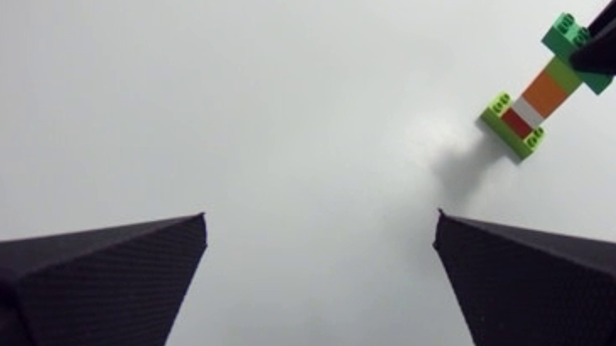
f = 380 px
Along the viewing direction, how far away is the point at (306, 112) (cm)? approx. 32.6 cm
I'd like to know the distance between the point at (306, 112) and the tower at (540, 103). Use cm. approx. 20.4 cm
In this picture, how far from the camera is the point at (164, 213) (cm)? approx. 28.2 cm
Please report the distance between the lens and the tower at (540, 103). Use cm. approx. 27.7 cm
